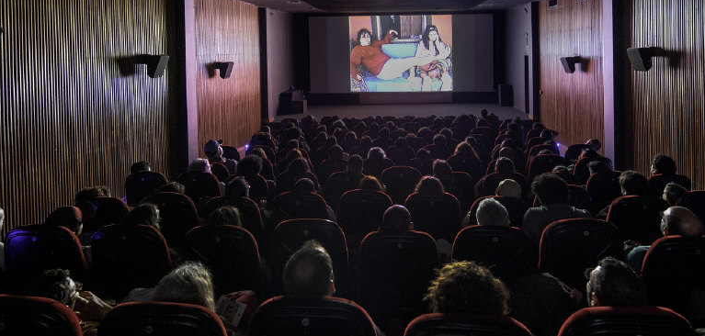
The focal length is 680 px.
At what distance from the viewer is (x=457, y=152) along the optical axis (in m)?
8.97

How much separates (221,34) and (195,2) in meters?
1.94

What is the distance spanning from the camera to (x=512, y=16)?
2340 centimetres

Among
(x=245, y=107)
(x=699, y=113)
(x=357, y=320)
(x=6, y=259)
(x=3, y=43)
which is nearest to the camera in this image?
(x=357, y=320)

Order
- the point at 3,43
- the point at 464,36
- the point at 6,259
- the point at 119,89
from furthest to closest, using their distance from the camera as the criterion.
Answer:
the point at 464,36, the point at 119,89, the point at 3,43, the point at 6,259

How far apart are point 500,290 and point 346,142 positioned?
9.22 meters

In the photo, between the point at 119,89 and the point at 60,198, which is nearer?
the point at 60,198

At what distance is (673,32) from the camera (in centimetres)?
996

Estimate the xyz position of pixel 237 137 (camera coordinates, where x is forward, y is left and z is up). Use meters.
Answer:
(17.58, 2.90, 0.79)

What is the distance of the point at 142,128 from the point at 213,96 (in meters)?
3.62

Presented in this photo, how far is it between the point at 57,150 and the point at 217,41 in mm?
7071

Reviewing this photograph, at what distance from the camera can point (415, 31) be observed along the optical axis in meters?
23.5

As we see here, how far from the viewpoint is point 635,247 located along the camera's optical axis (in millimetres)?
4128

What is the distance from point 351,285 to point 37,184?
527 centimetres

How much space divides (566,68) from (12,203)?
12.0m

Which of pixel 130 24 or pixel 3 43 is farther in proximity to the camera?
pixel 130 24

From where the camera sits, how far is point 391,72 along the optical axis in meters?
24.2

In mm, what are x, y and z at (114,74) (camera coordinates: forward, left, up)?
(10715, 3633, 1438)

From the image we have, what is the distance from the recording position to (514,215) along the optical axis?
18.5 ft

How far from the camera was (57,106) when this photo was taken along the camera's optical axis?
9056 millimetres

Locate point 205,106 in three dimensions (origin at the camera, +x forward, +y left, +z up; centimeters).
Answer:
(1468, 310, 132)

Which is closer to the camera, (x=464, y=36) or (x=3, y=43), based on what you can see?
(x=3, y=43)

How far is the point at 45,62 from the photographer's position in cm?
876
